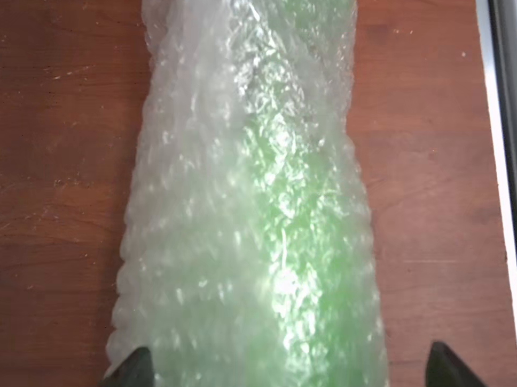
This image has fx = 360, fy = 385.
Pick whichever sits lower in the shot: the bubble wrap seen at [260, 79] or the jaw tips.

the jaw tips

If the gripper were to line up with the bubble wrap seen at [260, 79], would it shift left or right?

left

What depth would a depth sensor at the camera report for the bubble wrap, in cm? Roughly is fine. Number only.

12

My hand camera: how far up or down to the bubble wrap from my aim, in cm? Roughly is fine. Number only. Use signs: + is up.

5

